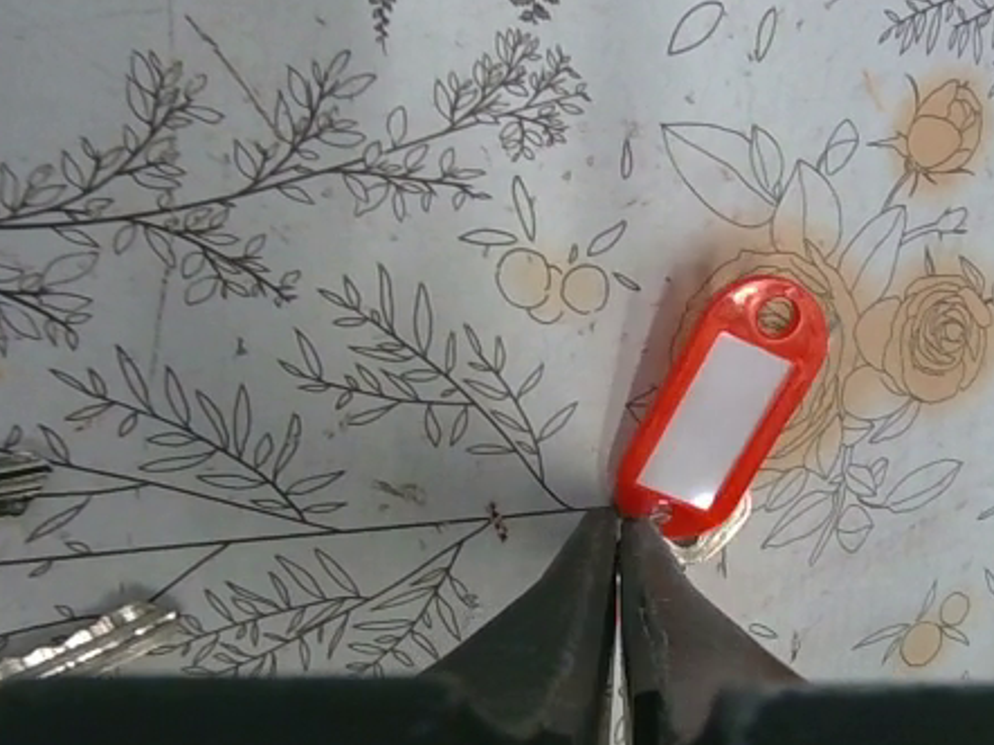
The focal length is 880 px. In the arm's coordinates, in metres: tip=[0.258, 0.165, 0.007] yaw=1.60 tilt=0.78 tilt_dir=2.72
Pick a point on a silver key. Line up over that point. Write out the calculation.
Silver key: pixel (127, 633)
Going straight down, the gripper lands at: (617, 538)
Offset right in the image ≈ -0.074 m
Offset up in the image ≈ -0.006 m
Image right, in the arm's axes = (cos(yaw), sin(yaw)) = (cos(1.60), sin(1.60)) = (-0.029, 1.000)
Image up, in the arm's axes = (-sin(yaw), cos(yaw)) = (-1.000, -0.029)
Move = offset right × image right + offset up × image up = -0.074 × (-0.029, 1.000) + (-0.006) × (-1.000, -0.029) = (0.008, -0.074) m
Target = tip + move = (0.258, 0.165) + (0.008, -0.074) = (0.266, 0.091) m
Length of the move = √(0.008² + (-0.074)²) = 0.074 m
Lined up before moving (within 0.02 m)? 0.074 ≥ 0.02, so no
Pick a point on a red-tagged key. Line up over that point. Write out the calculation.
Red-tagged key: pixel (756, 349)
Going straight down, the gripper lands at: (617, 538)
Offset right in the image ≈ 0.024 m
Offset up in the image ≈ 0.031 m
Image right, in the arm's axes = (cos(yaw), sin(yaw)) = (cos(1.60), sin(1.60)) = (-0.029, 1.000)
Image up, in the arm's axes = (-sin(yaw), cos(yaw)) = (-1.000, -0.029)
Move = offset right × image right + offset up × image up = 0.024 × (-0.029, 1.000) + 0.031 × (-1.000, -0.029) = (-0.032, 0.023) m
Target = tip + move = (0.258, 0.165) + (-0.032, 0.023) = (0.226, 0.188) m
Length of the move = √((-0.032)² + 0.023²) = 0.039 m
Lined up before moving (within 0.02 m)? 0.039 ≥ 0.02, so no
